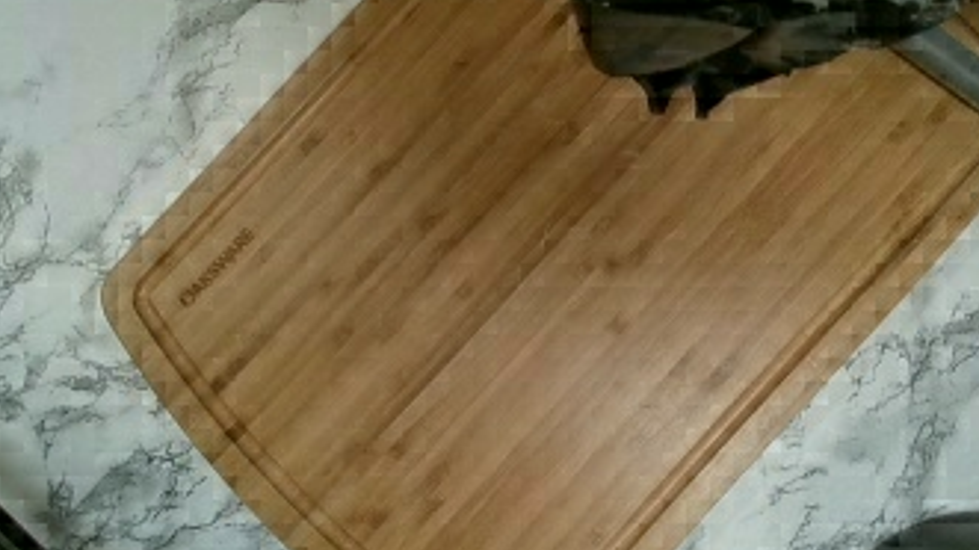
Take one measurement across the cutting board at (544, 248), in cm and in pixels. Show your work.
True span: about 29.0 cm
Endpoints: (322, 48), (761, 445)
Span in pixels = sqrt((761 - 322)^2 + (445 - 48)^2) = 592 px
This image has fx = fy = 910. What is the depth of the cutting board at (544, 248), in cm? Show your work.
Distance = focal length * true span / span in pixels = 910 * 29.0 / 592 = 44.6 cm
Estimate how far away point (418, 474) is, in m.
0.438
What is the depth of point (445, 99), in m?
0.456
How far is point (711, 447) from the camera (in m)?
0.426
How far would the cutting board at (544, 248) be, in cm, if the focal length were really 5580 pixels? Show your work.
Distance = focal length * true span / span in pixels = 5580 * 29.0 / 592 = 273.3 cm
